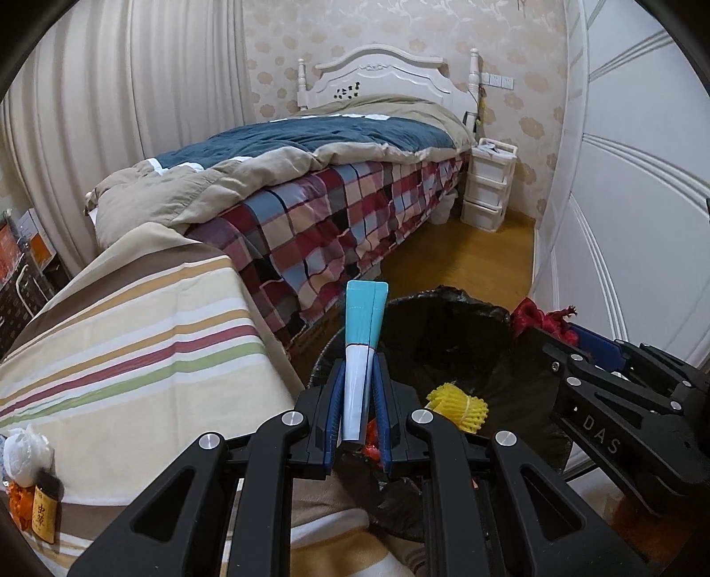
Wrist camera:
What is the distance between the blue-white packet at column 360, row 351 and the striped tabletop at column 133, row 337, measured point to point? Use m. Return JSON. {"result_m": 0.220}
what's the real distance the spot at column 421, row 211 to the spot at column 382, row 488
Use m. Return JSON. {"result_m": 1.083}
When you look at this picture and think about how far things are from the camera, which would you say is nearer, the blue-white packet at column 360, row 351 or the spot at column 382, row 488? Return JSON. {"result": "blue-white packet at column 360, row 351"}
is the spot at column 274, row 186 behind the striped tabletop at column 133, row 337 depth-wise
Return JSON. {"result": true}
Need depth of the spot at column 519, row 415 from the camera. Use m. Return JSON. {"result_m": 0.255}
